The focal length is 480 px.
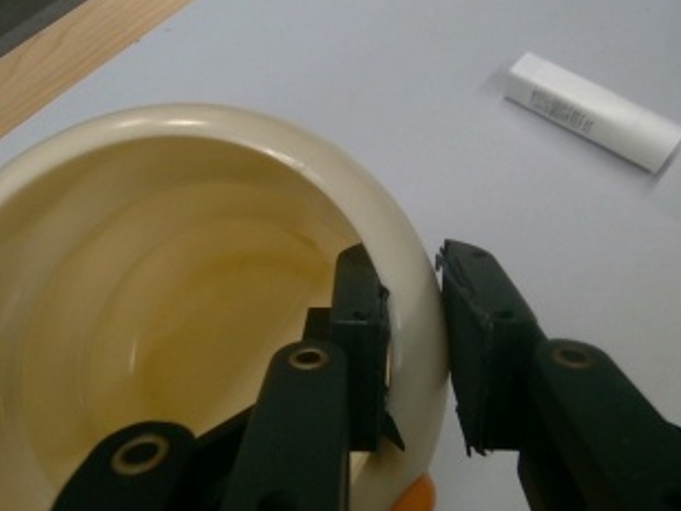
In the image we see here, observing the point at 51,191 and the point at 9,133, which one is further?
the point at 9,133

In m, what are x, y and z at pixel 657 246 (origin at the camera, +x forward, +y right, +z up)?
(0.218, 0.149, 0.004)

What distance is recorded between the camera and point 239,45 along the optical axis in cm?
30.2

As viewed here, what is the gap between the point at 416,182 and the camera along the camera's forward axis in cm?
24.6

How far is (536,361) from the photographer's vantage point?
69 mm

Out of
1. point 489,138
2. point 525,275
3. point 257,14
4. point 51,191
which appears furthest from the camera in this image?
point 257,14

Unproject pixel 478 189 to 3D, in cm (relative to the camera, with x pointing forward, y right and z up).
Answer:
(24.1, 7.1, 3.4)

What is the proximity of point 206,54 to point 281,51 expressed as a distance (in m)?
0.05

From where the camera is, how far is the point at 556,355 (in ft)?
0.23

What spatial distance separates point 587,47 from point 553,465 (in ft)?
0.94

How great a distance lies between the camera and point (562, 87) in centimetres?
23.8

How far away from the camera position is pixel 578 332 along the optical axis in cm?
20.4

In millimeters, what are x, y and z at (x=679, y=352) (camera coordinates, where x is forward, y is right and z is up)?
(196, 144, -41)

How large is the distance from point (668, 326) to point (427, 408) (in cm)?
17.0

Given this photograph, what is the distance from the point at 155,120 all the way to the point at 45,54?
0.32m

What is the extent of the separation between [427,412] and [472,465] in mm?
118

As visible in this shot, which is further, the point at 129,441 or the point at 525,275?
the point at 525,275

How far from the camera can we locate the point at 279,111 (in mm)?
276

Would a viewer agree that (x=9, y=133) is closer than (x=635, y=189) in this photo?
No

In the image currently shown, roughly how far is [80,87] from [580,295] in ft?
1.01

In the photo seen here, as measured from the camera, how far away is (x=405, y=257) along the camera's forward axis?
0.303 feet

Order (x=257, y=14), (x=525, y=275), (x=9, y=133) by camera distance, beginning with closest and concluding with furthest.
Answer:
(x=525, y=275) → (x=9, y=133) → (x=257, y=14)

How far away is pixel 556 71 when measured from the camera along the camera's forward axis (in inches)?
9.56
